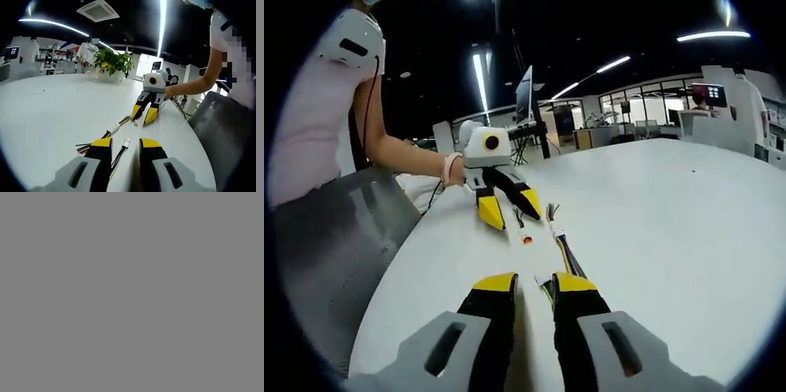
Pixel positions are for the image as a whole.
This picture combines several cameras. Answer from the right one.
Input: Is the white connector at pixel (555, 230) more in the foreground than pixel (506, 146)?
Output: Yes.
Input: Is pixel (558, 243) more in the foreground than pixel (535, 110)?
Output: Yes.
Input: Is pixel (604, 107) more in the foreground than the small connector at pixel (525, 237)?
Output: No.
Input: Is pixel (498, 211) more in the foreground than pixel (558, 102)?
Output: Yes.
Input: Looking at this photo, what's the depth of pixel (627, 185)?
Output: It's about 27.3 cm away.
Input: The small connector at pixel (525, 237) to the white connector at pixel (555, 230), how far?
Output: Close to 3.6 cm.
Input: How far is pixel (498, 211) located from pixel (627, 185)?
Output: Around 22.5 cm, point to point.
